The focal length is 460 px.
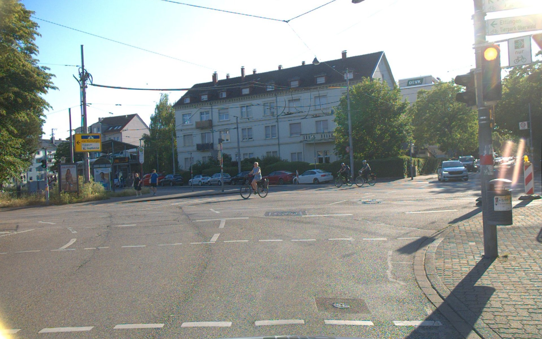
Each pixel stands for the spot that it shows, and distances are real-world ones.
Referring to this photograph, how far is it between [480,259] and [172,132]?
221ft

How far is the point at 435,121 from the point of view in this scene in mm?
77259

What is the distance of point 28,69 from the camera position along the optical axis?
98.8 feet

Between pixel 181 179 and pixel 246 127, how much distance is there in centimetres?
1490

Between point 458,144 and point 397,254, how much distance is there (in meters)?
77.6

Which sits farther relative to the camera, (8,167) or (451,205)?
(8,167)

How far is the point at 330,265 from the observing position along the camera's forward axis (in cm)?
699

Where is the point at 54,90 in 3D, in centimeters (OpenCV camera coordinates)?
(-1569, -515, 3233)

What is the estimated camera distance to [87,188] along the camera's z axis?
104 feet

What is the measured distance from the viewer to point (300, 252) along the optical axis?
26.1 feet

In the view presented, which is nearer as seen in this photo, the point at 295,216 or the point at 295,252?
the point at 295,252

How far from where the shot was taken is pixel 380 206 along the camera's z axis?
1512cm

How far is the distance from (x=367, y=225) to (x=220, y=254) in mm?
4430

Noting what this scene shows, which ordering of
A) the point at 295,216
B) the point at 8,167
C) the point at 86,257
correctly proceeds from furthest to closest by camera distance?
the point at 8,167 > the point at 295,216 > the point at 86,257

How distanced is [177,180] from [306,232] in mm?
57292

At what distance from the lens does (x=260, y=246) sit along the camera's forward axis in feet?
28.0

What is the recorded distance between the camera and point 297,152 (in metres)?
70.4

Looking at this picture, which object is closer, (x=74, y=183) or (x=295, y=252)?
(x=295, y=252)

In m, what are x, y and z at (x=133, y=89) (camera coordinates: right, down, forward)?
(-9.92, -5.14, 31.86)

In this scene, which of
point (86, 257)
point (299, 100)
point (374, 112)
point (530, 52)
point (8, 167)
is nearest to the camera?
point (530, 52)

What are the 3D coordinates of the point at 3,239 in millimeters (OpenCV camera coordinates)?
(-6855, 1750, 11485)

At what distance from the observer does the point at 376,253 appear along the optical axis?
7.78 meters

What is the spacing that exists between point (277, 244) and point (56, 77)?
3178cm
